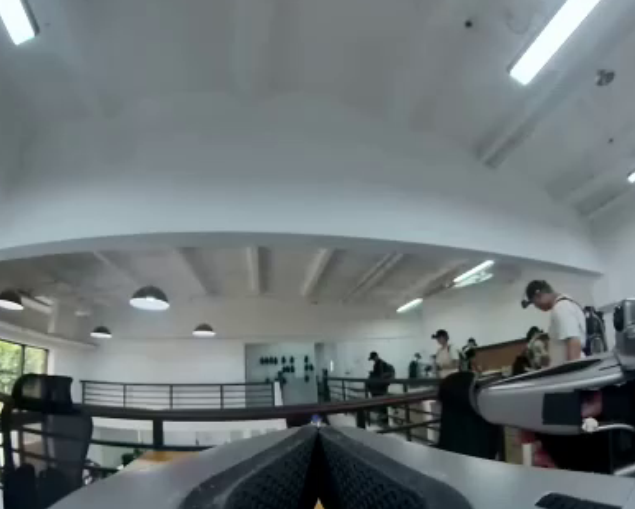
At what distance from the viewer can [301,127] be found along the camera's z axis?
2.327 m

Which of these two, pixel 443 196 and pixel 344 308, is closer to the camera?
pixel 443 196

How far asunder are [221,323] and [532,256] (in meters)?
6.689

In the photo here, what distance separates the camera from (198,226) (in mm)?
1675

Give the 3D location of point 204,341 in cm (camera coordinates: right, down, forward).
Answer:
(-311.7, 231.8, 612.4)

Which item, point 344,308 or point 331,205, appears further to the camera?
point 344,308

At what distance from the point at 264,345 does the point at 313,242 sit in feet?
18.115

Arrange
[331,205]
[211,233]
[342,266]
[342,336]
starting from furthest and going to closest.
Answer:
1. [342,336]
2. [342,266]
3. [331,205]
4. [211,233]

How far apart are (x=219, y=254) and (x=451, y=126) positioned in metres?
4.636

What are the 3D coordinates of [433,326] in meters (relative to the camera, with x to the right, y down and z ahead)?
(3.184, 1.883, 6.199)

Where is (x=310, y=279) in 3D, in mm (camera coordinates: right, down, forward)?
(-185, 616, 6243)

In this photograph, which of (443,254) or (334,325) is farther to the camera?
(334,325)

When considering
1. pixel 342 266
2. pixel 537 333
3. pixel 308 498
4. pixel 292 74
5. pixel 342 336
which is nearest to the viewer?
pixel 308 498

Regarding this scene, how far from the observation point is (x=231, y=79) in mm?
2198

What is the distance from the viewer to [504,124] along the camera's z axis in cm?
262.0

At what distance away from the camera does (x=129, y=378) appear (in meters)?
5.183

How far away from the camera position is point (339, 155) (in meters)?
2.263

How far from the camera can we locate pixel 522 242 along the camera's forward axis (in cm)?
241.0

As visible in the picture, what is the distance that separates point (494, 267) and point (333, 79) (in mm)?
4549

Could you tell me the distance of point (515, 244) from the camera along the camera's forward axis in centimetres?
236.2

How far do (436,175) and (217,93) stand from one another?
2.378 metres

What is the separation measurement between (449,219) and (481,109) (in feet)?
5.160

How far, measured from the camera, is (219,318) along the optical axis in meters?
6.322
